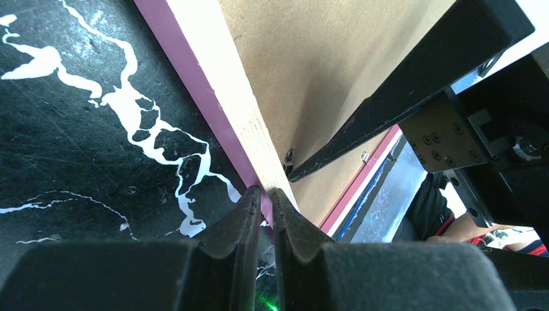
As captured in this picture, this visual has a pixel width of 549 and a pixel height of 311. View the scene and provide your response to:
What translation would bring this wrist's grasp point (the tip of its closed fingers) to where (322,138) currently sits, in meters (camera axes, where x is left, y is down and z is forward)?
(-0.038, -0.031, 0.042)

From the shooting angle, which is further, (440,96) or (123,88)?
(440,96)

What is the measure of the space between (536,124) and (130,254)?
153 mm

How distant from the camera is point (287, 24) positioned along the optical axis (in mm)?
122

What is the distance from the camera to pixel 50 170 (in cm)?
8.3

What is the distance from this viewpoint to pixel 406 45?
0.240 m

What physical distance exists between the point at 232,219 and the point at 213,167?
4.4cm

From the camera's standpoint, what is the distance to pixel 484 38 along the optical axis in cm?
8.9

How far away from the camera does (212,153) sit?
0.131 m

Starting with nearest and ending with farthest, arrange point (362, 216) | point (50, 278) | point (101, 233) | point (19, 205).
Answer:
point (50, 278)
point (19, 205)
point (101, 233)
point (362, 216)

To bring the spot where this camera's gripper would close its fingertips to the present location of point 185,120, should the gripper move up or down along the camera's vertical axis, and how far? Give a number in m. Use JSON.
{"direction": "up", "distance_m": 0.033}

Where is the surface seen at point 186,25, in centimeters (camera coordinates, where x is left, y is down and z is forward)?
(2.4, -3.8, 7.9)

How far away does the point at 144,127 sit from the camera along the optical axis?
0.101 metres

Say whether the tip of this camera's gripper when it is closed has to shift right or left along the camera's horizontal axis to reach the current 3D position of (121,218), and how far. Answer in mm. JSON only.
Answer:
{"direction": "left", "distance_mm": 55}

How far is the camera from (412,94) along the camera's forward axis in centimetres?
11.6

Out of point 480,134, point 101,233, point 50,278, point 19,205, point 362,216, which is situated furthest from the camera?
point 362,216

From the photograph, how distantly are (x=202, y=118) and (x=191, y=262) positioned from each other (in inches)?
3.58

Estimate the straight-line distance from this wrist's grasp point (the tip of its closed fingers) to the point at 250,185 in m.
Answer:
0.008

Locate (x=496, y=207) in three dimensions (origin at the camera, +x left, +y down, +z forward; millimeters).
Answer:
(-122, 27, 149)

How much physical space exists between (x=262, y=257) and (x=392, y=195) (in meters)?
0.378

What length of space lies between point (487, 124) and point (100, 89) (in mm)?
161

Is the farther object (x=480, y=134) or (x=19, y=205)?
(x=480, y=134)

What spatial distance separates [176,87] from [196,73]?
17 mm

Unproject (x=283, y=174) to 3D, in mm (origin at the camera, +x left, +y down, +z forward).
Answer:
(-8, 9, 148)

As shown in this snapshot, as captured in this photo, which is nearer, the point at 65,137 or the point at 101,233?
the point at 65,137

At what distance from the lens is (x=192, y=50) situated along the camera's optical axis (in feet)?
0.272

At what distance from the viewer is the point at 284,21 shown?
4.73 inches
